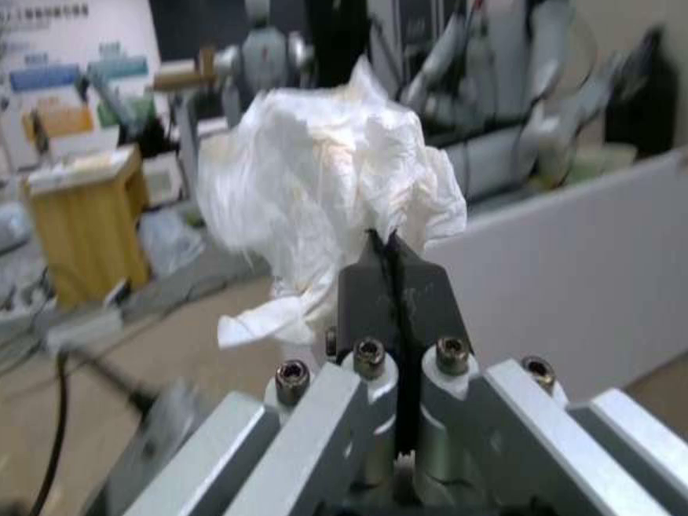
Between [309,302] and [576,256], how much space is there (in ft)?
2.42

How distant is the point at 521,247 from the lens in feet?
2.20

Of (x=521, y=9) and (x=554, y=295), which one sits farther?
(x=521, y=9)

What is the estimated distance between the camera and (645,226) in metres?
0.77

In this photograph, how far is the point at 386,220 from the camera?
0.14m

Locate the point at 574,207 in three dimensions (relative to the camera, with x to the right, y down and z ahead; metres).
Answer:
(0.423, -0.069, 0.691)

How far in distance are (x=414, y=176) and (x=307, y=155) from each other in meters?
0.04

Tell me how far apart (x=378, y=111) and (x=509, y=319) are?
627 millimetres

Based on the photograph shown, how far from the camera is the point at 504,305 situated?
2.261 feet

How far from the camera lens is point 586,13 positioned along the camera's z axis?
1.79 metres

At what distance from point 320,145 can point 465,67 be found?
4.533 ft

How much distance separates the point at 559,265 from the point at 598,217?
10.6cm

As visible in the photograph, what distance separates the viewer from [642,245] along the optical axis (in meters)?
0.78

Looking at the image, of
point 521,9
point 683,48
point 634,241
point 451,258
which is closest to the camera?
point 451,258

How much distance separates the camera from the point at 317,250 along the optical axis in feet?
0.48

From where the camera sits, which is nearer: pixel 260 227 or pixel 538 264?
pixel 260 227

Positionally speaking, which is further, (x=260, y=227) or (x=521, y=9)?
(x=521, y=9)

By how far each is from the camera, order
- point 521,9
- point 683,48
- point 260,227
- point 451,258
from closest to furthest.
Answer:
point 260,227
point 451,258
point 521,9
point 683,48

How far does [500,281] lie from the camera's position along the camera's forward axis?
67.5cm

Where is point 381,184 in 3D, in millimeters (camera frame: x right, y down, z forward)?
(14, -21, 144)

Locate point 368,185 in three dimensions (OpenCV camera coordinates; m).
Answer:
(0.010, -0.021, 0.145)

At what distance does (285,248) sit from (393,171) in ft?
0.16

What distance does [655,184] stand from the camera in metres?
0.75
